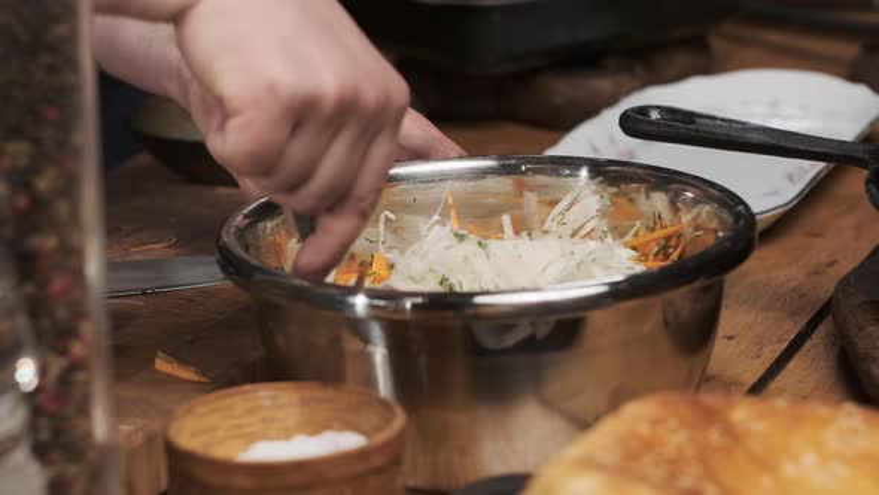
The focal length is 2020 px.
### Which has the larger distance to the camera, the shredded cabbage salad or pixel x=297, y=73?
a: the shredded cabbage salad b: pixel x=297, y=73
a

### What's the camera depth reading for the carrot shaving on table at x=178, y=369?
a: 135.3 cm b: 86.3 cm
b

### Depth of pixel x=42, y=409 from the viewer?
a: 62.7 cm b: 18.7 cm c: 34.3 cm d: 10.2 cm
a

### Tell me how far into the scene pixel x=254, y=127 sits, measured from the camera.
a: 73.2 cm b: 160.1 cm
a

